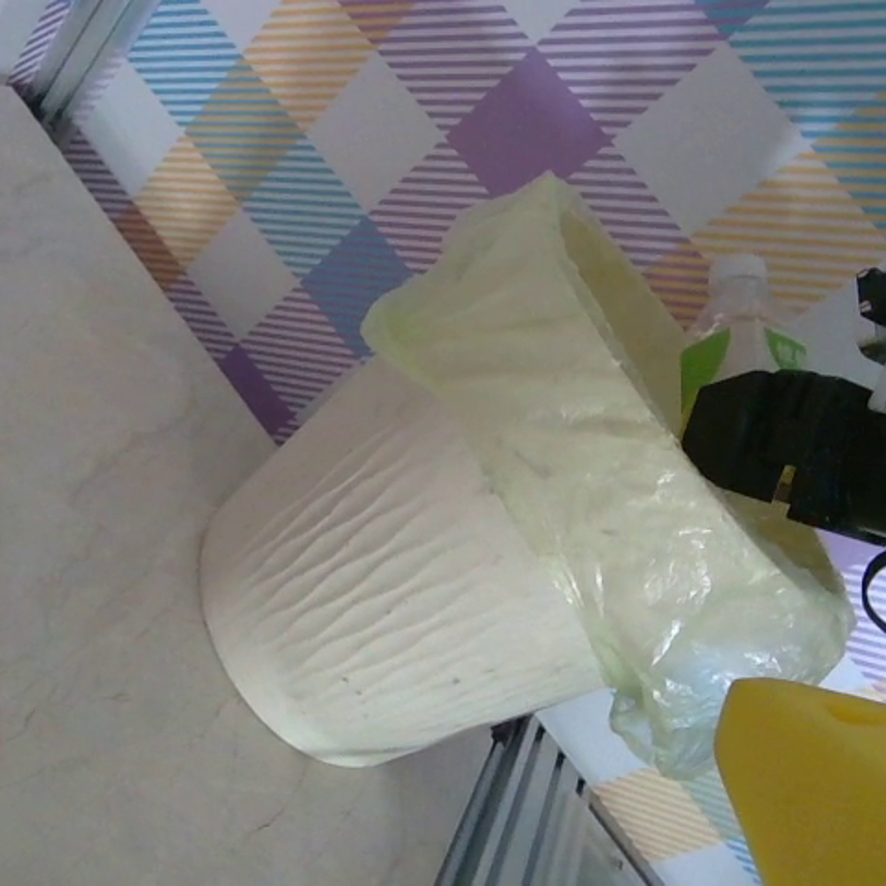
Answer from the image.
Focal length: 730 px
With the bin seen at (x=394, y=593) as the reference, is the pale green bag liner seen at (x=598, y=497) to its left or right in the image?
right

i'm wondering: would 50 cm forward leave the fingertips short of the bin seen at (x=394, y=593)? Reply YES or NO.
NO

